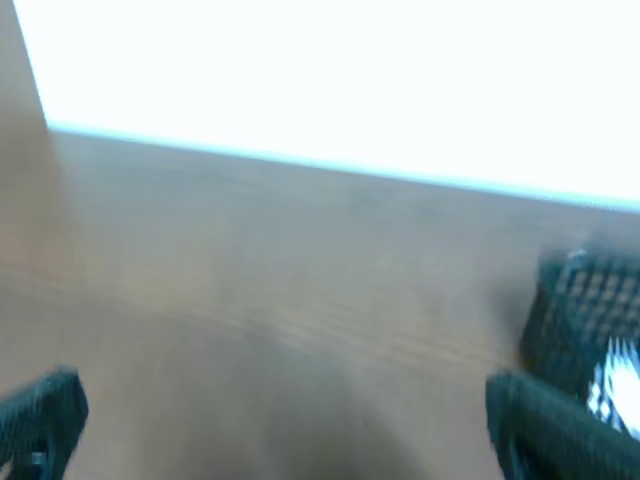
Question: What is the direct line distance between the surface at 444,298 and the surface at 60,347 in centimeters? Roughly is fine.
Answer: 34 cm

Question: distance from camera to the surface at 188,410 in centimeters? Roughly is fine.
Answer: 30 cm

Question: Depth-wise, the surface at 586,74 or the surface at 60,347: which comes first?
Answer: The surface at 60,347

